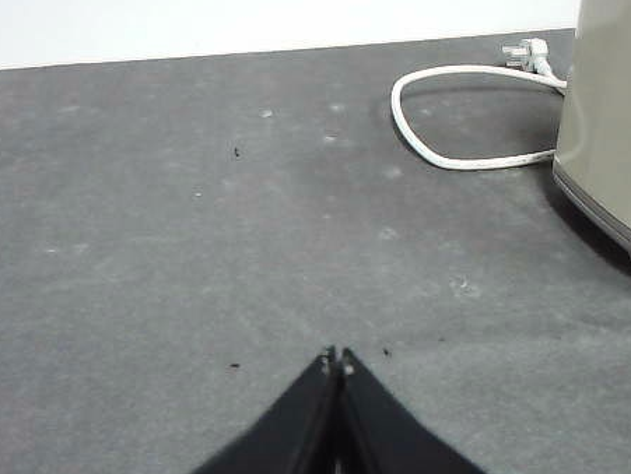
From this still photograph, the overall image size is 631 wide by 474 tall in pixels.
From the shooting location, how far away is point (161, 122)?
0.574m

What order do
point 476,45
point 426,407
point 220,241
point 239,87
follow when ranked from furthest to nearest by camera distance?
point 476,45
point 239,87
point 220,241
point 426,407

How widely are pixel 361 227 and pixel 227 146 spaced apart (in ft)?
0.555

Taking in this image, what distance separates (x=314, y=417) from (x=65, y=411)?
8.80 inches

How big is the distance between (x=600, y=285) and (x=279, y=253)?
18.4cm

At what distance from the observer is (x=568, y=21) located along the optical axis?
0.787 meters

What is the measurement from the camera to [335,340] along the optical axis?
0.316 meters

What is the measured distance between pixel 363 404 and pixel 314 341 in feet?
0.708

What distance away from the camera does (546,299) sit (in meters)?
0.336

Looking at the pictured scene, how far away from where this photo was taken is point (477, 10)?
30.03 inches

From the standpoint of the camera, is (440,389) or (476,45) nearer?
(440,389)

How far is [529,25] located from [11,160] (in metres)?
0.605

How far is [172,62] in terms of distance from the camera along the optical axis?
72.0 cm

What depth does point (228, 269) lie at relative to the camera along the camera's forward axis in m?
0.374

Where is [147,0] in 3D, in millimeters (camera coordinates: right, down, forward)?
(-183, -258, 705)

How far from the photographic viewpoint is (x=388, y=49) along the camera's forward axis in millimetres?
732

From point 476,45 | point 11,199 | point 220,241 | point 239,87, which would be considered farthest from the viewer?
point 476,45

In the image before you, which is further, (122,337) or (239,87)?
(239,87)

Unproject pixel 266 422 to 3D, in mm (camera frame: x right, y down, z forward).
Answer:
(-8, 29, 98)

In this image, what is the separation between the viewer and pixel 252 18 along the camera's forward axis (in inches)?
28.74

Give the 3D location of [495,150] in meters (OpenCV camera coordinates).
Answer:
(0.143, -0.069, 0.499)

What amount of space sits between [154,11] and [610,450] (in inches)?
25.25

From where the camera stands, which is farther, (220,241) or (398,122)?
(398,122)
